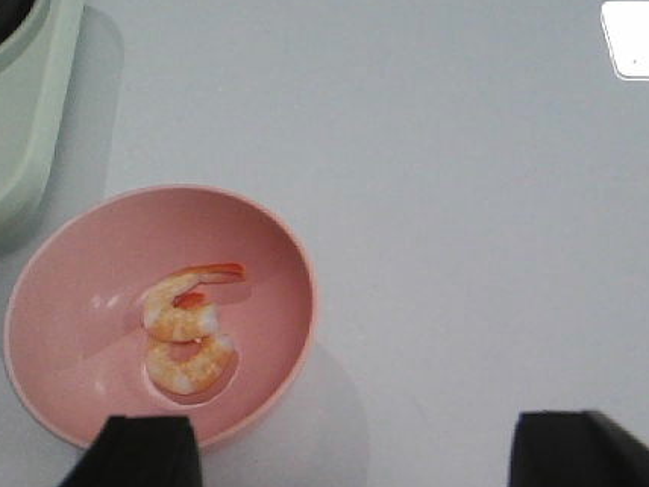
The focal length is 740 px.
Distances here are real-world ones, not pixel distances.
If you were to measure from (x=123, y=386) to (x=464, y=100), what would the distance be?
0.269 meters

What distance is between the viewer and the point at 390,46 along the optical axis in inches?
19.77

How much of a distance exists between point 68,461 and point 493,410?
202 millimetres

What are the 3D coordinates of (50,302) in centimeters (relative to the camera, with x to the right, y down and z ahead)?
(-12.5, 2.7, 34.3)

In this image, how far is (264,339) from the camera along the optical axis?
36.0 cm

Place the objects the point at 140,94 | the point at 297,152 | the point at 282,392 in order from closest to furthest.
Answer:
the point at 282,392 < the point at 297,152 < the point at 140,94

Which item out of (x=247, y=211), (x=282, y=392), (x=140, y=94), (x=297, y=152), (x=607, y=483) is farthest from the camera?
(x=140, y=94)

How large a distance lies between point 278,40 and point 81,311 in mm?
240

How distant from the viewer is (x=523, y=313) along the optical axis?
387 mm

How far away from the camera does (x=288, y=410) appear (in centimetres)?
36.0

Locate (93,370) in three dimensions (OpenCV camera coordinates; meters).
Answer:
(-0.109, 0.060, 0.353)

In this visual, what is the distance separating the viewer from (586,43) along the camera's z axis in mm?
500

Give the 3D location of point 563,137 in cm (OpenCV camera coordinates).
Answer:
(14.5, -6.4, 45.4)

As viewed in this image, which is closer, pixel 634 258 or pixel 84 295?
pixel 84 295

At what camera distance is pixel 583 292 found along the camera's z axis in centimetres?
39.3

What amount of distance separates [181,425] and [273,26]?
43.7cm

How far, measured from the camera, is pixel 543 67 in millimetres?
488

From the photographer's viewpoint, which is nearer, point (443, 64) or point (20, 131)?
point (20, 131)

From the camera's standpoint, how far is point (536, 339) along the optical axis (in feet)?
1.242

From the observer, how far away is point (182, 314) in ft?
1.184

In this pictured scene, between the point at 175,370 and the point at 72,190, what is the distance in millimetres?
145

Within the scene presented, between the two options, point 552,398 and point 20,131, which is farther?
point 20,131

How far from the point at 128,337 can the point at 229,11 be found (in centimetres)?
26.2
